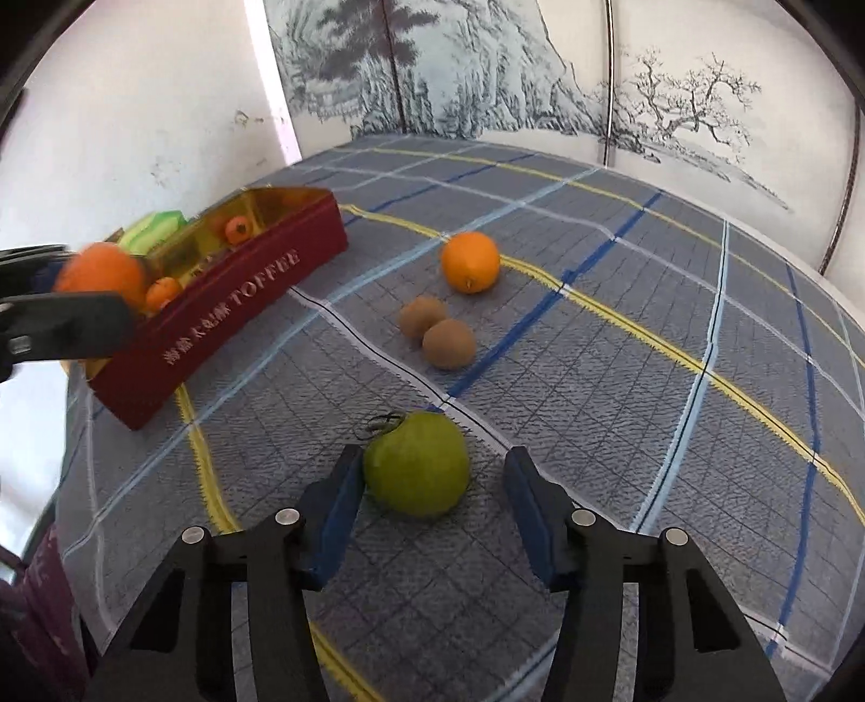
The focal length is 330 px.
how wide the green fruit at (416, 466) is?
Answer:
1.4 inches
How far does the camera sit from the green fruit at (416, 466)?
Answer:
4.0 inches
